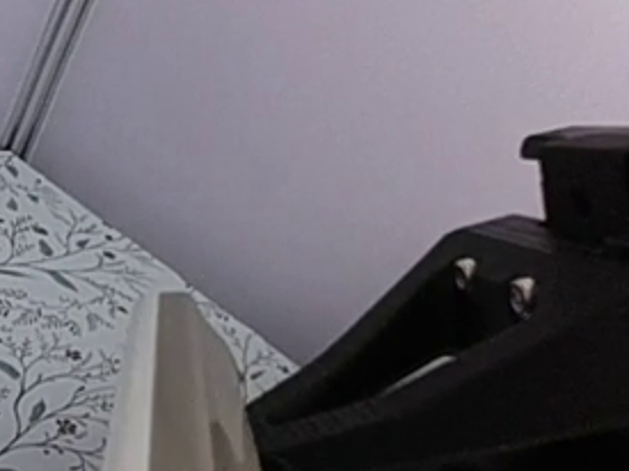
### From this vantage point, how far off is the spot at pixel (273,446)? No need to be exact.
Approximately 5 inches

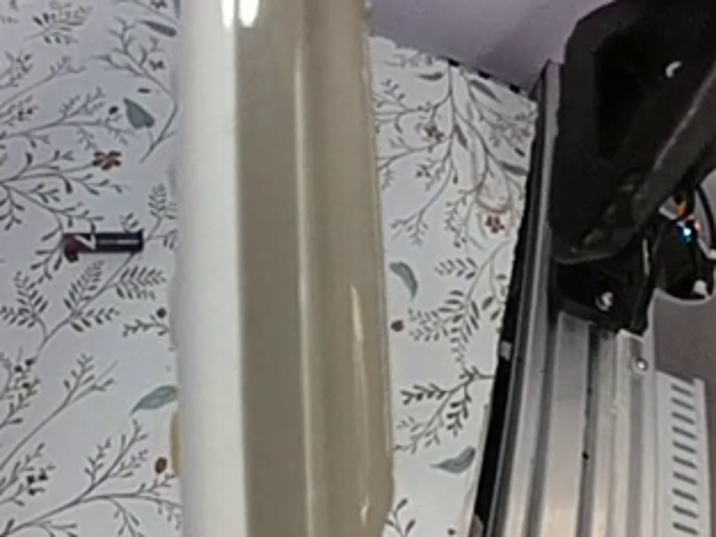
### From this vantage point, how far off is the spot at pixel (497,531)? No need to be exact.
Approximately 14 inches

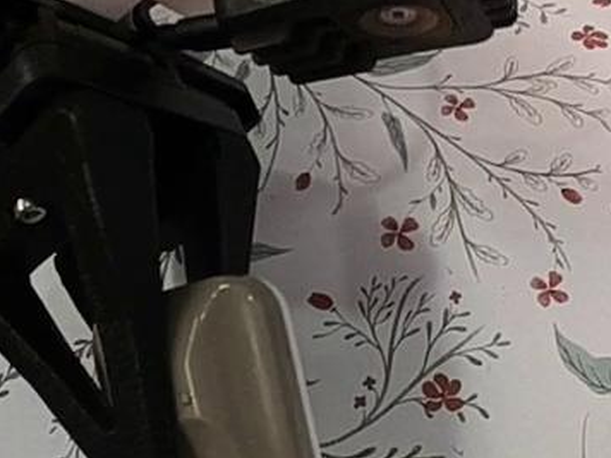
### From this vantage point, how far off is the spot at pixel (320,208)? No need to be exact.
Approximately 8 inches

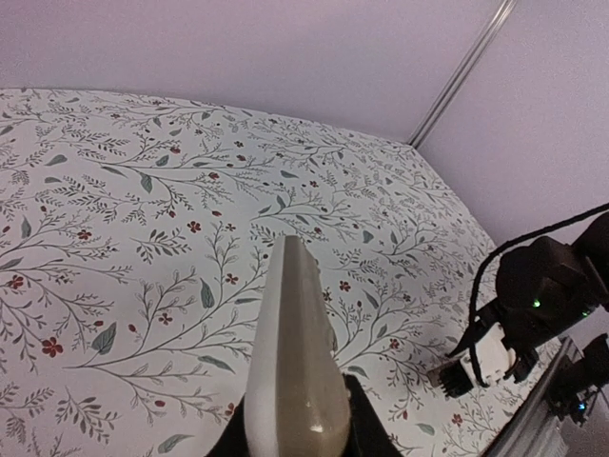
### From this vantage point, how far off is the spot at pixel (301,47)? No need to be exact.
Approximately 23 inches

